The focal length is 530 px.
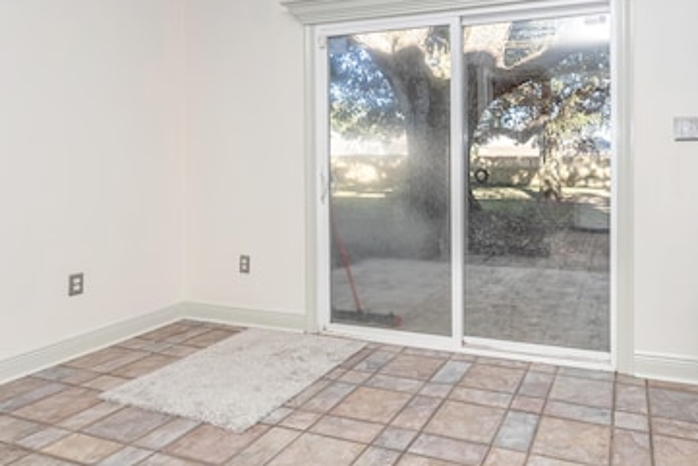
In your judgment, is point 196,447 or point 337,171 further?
point 337,171

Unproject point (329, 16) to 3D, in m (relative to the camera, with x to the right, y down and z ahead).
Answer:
(-0.10, -1.37, 3.30)

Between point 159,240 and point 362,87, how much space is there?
176 centimetres

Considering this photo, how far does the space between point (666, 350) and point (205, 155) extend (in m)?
3.20

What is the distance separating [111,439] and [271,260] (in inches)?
60.3

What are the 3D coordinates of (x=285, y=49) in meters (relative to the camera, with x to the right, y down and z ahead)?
(-0.40, -1.23, 3.54)

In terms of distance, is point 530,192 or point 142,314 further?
point 142,314

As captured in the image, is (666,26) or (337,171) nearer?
(666,26)

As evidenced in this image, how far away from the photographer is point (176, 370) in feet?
10.3

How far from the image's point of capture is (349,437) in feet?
7.47

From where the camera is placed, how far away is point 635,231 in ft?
8.39

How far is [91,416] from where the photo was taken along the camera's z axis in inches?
105

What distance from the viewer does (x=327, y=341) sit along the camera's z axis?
346 cm

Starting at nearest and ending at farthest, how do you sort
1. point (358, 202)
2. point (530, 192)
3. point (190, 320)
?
point (530, 192) < point (358, 202) < point (190, 320)

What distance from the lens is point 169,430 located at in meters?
2.48

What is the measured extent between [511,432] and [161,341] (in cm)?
234

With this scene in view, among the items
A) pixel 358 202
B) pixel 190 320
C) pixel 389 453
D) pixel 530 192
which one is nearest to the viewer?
pixel 389 453

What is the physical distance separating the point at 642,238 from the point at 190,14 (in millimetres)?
3372

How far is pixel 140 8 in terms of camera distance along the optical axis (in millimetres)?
3688

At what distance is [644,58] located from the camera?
2.43 m

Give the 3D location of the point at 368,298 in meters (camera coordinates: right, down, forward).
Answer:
(0.16, 0.42, 3.52)

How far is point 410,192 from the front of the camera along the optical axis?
10.6 ft

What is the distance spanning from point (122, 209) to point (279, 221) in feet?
3.17
